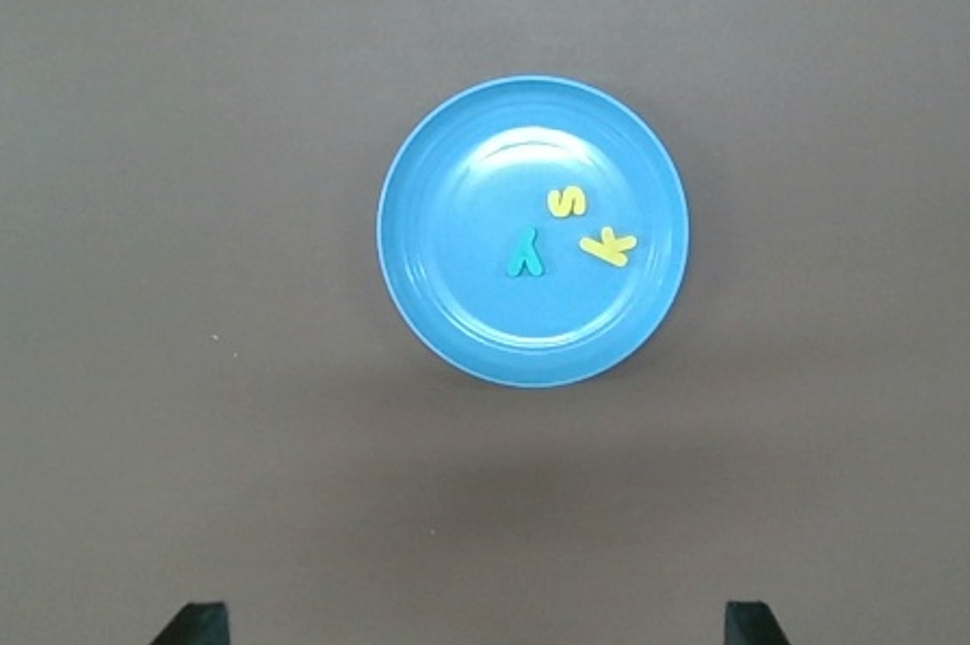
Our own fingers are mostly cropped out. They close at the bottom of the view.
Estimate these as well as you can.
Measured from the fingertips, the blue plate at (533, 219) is 40.1 centimetres away.
